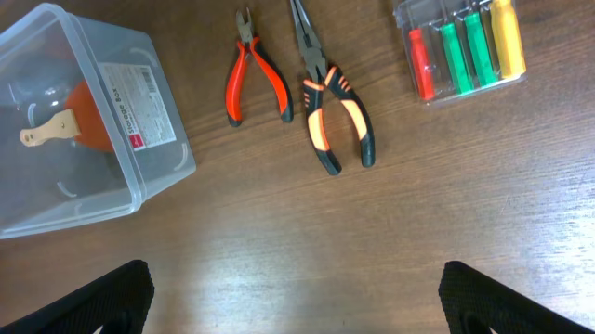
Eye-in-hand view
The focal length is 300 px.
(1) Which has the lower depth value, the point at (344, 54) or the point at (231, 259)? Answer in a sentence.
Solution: The point at (344, 54) is in front.
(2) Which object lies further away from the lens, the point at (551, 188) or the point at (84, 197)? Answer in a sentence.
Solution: My answer is the point at (84, 197).
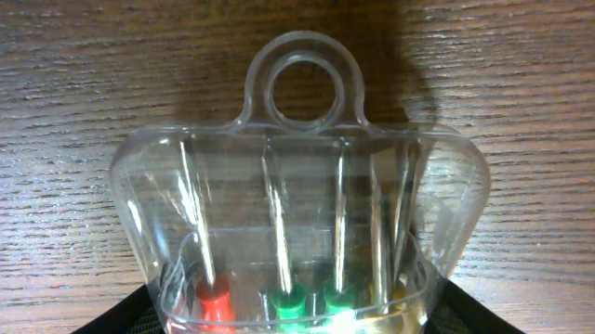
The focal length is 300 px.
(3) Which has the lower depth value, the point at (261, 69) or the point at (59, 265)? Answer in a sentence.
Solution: The point at (261, 69) is in front.
